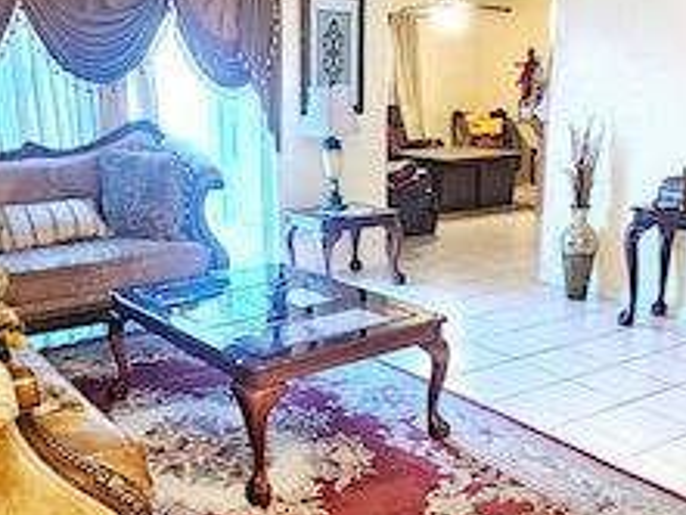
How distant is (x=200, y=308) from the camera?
118 inches

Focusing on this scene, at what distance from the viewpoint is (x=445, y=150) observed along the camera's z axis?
8152 mm

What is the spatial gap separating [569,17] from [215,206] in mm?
2389

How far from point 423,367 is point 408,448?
0.86 metres

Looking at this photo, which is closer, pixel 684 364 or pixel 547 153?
pixel 684 364

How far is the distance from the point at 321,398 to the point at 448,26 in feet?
21.5

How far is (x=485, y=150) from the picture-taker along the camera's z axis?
8.19 metres

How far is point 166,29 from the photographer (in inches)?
180

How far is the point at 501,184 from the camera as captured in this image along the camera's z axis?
8.07m

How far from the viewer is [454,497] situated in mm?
2495

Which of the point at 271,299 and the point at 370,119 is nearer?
the point at 271,299

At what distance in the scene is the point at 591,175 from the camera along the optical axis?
463 centimetres

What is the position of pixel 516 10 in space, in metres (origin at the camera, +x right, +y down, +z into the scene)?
(1.95, -2.74, 9.28)

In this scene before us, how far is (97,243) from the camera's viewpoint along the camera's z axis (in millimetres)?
3911

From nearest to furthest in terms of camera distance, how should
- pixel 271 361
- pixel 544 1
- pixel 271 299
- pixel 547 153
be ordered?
1. pixel 271 361
2. pixel 271 299
3. pixel 547 153
4. pixel 544 1

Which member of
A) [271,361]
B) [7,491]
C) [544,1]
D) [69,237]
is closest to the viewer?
[7,491]

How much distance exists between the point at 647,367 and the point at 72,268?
2581 mm

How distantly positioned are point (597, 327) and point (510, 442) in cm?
157

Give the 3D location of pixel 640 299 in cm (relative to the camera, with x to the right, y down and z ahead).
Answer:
(166, 24, 455)

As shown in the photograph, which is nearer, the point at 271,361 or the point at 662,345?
the point at 271,361

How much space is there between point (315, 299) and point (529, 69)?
620cm

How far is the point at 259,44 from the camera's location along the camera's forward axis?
4816mm

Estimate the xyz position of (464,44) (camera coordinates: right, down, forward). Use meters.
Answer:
(1.35, -2.35, 9.23)
